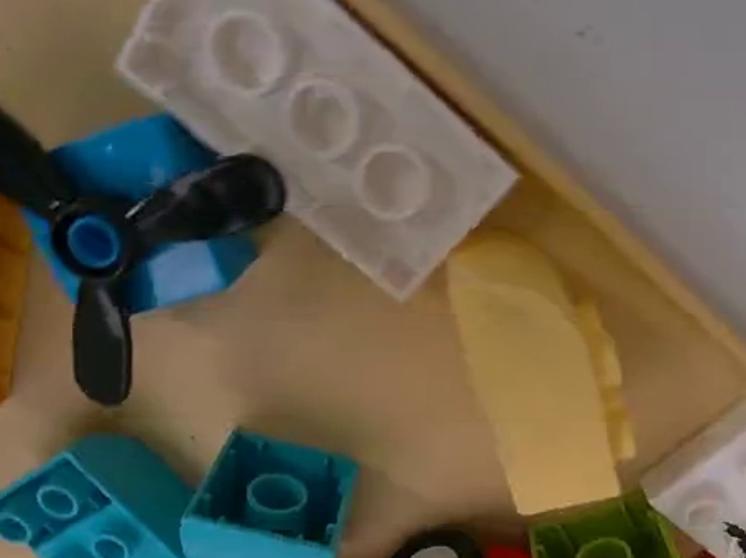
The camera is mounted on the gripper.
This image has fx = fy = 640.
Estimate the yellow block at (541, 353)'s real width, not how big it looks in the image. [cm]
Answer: 2.6 cm
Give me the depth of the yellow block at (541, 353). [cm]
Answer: 10.9 cm
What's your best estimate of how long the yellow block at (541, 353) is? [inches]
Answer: 2.1 in
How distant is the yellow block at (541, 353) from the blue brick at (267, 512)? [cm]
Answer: 7.0 cm
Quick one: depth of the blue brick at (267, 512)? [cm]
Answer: 13.9 cm
